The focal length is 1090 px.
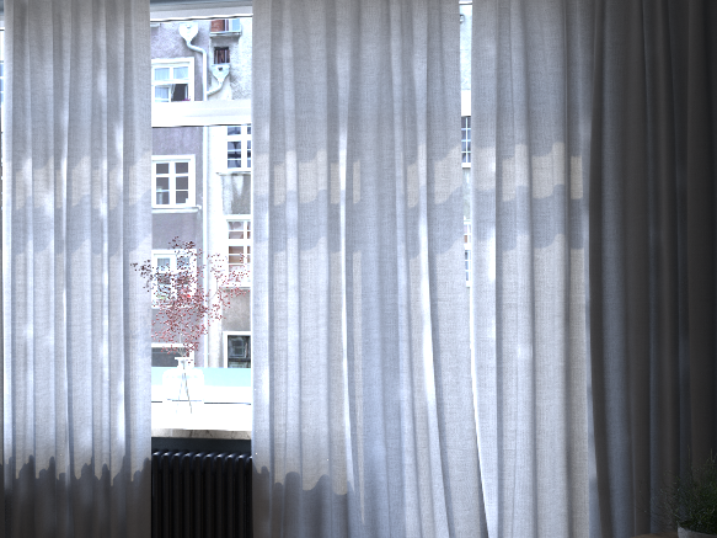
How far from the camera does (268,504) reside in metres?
4.41

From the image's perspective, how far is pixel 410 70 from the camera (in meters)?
4.26

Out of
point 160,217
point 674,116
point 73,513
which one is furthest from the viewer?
point 160,217

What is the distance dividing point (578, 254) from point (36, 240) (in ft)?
7.28

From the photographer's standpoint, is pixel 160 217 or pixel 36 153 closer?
pixel 36 153

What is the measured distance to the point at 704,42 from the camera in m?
4.08

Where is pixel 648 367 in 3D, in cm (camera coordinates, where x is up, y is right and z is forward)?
(-37, 108, 411)

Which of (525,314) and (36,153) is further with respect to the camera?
(36,153)

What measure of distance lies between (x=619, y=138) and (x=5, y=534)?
301 cm

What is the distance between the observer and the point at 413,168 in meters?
4.25

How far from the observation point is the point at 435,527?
4.26m

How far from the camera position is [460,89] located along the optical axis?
429 centimetres

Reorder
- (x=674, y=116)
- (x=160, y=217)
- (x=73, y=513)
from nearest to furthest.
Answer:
(x=674, y=116) → (x=73, y=513) → (x=160, y=217)

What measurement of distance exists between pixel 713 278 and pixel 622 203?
0.43 m

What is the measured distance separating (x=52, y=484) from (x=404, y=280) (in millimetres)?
1732

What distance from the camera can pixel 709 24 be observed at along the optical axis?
4.10 metres

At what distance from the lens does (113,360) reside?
176 inches

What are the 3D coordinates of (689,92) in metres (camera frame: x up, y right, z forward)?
(0.65, 1.22, 4.09)

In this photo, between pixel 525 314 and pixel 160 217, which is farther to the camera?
pixel 160 217

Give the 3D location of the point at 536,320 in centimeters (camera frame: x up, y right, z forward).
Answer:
(-20, 68, 418)

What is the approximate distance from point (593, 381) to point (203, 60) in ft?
7.20

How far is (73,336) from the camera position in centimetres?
451

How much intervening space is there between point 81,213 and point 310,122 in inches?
41.4
